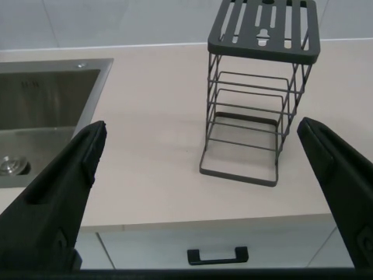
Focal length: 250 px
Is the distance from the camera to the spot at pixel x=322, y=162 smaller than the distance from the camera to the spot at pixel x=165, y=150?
Yep
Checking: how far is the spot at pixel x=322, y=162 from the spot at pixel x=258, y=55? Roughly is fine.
Straight line: 176 millimeters.
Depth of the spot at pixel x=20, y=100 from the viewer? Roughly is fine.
Approximately 646 millimeters.
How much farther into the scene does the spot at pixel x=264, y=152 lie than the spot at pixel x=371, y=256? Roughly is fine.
The spot at pixel x=264, y=152 is farther by 327 millimeters.
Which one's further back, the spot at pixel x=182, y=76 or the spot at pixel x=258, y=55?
The spot at pixel x=182, y=76 is further away.
